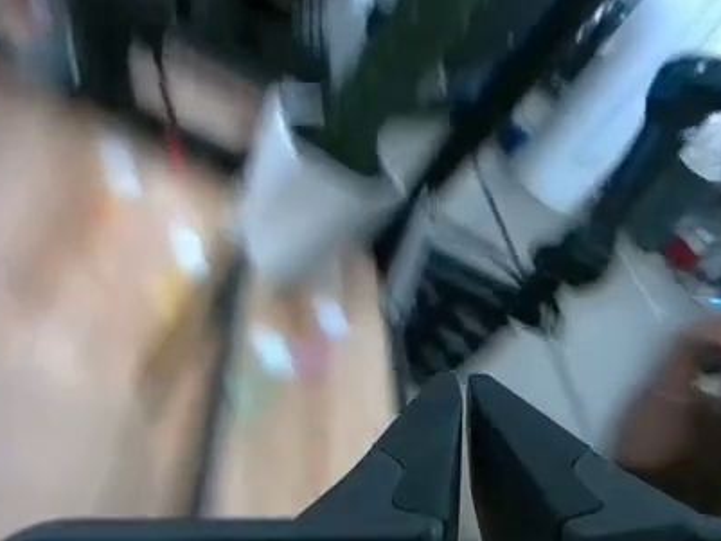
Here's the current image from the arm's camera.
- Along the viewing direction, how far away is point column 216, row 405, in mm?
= 443
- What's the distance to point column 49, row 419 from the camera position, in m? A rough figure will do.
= 0.32
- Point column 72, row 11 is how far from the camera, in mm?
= 575
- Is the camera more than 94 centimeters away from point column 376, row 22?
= no
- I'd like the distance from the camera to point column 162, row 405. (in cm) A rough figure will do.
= 42
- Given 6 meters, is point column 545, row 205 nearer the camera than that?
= yes
